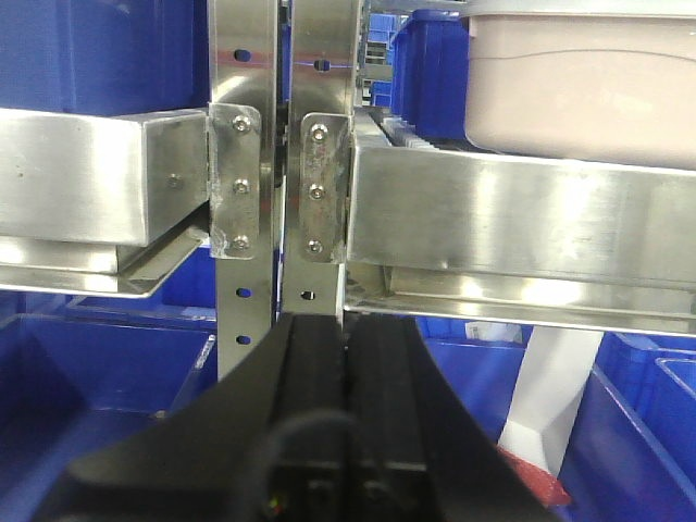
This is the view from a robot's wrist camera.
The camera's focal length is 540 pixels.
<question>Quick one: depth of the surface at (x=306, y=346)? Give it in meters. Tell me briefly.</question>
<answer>From the viewpoint of this photo, the surface at (x=306, y=346) is 0.099 meters away.</answer>
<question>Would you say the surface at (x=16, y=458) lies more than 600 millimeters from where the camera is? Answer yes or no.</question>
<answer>yes</answer>
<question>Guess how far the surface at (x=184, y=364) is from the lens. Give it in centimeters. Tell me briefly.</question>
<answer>The camera is separated from the surface at (x=184, y=364) by 89.3 centimeters.</answer>
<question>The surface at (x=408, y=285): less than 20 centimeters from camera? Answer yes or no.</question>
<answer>no</answer>
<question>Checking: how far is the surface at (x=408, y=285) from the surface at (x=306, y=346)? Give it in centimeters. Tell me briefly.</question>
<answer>The surface at (x=408, y=285) and the surface at (x=306, y=346) sit about 27.0 centimeters from each other.</answer>
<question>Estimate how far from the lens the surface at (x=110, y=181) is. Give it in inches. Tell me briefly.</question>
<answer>In this image, the depth of the surface at (x=110, y=181) is roughly 10.9 inches.</answer>
